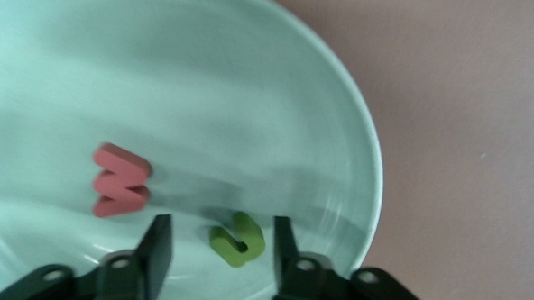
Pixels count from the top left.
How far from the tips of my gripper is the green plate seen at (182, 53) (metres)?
0.086 meters
